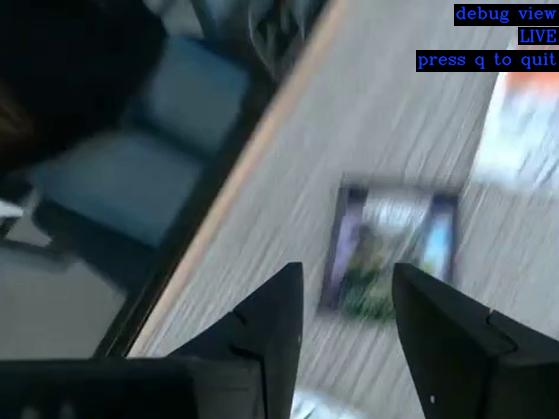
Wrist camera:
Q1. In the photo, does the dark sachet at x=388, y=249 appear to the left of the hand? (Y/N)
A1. N.

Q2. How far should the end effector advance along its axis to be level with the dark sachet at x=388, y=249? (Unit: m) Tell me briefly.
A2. 0.08 m ahead.

